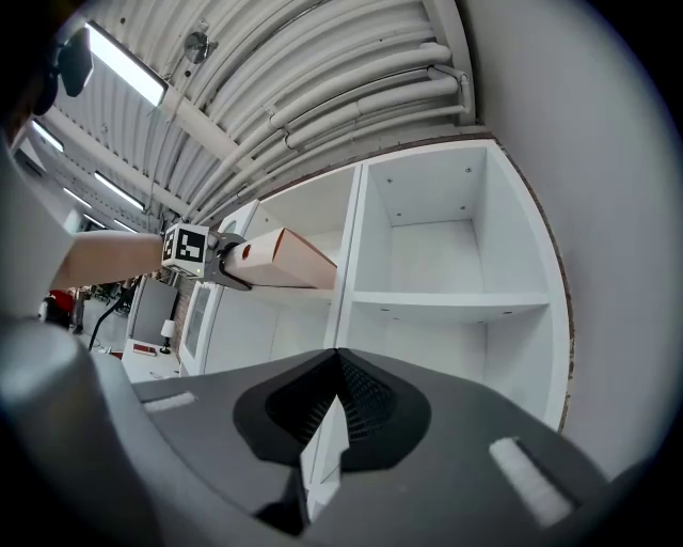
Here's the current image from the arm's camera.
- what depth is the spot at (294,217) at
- ~56.9 cm
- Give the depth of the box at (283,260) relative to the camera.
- ~21.7 cm
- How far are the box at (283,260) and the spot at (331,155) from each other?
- ~106.4 cm
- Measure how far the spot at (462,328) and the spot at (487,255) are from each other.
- ~18.1 cm
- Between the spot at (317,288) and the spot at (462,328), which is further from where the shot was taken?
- the spot at (462,328)
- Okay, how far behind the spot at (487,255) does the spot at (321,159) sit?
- ~68.6 cm
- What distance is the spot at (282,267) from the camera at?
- ~21.9 cm
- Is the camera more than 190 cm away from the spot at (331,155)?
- nope
